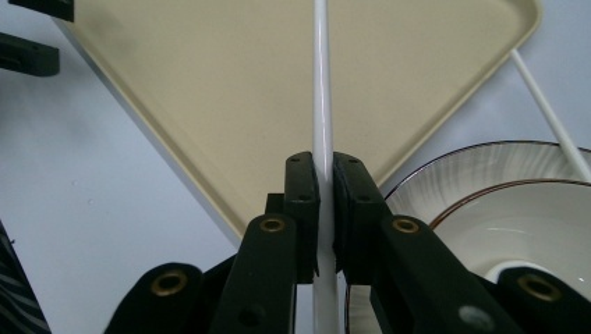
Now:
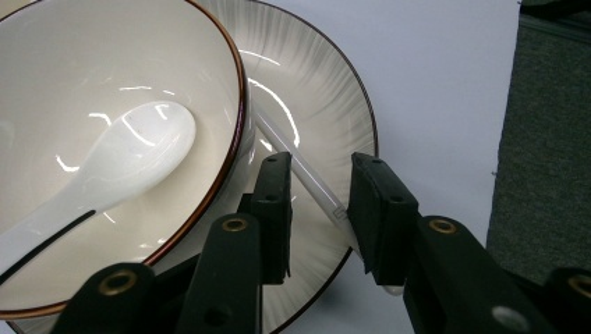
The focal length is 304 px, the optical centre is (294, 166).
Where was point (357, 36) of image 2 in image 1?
out of view
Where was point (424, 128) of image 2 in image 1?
out of view
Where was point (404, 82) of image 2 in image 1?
out of view
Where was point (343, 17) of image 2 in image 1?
out of view
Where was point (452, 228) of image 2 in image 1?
on the gripper
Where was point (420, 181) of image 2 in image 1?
out of view
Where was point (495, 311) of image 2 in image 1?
on the gripper
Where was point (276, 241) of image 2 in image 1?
on the gripper
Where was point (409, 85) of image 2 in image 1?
out of view
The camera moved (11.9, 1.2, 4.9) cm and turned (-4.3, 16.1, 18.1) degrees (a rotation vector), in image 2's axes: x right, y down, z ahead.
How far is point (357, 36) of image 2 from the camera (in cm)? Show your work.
Same point in image 1: out of view, so can't triangulate
Depth by eye ≈ 21.3 cm
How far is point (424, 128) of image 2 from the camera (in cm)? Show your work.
Same point in image 1: out of view, so can't triangulate
Depth by eye ≈ 19.0 cm
